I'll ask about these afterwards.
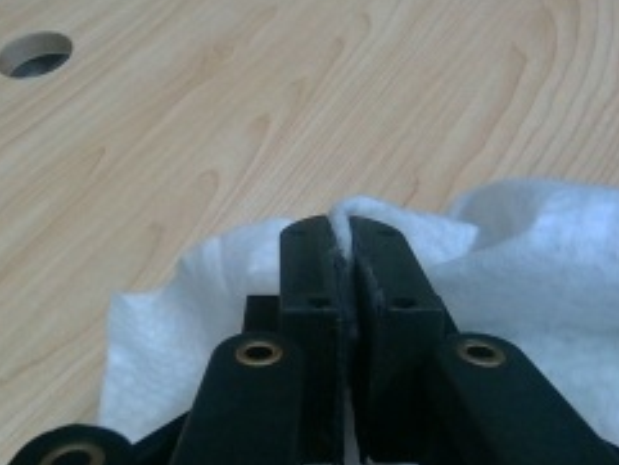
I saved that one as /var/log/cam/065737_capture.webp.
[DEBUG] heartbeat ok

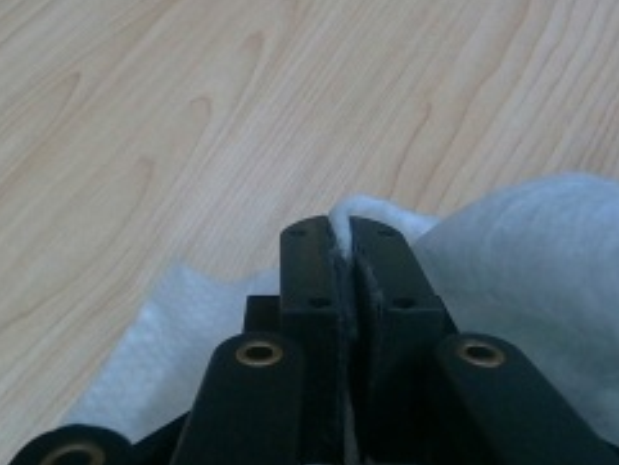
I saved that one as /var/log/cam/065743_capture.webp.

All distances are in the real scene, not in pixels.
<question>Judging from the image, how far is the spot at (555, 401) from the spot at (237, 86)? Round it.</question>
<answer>0.23 m</answer>
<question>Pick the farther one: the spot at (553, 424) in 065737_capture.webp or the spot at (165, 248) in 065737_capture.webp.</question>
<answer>The spot at (165, 248) in 065737_capture.webp</answer>
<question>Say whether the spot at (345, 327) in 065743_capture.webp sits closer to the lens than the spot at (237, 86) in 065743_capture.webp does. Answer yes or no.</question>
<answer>Yes</answer>
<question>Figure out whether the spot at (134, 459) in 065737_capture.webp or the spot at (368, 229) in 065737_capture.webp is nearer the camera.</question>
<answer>The spot at (134, 459) in 065737_capture.webp</answer>
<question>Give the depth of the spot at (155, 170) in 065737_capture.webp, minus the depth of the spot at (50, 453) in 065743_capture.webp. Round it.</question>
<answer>0.23 m</answer>
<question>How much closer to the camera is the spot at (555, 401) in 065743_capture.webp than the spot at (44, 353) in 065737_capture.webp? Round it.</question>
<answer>0.16 m</answer>
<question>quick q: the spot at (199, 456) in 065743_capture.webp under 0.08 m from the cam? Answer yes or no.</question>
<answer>Yes</answer>
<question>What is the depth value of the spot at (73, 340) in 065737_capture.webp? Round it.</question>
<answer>0.23 m</answer>
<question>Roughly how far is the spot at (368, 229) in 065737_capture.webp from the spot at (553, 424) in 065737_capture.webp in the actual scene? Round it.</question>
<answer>0.05 m</answer>
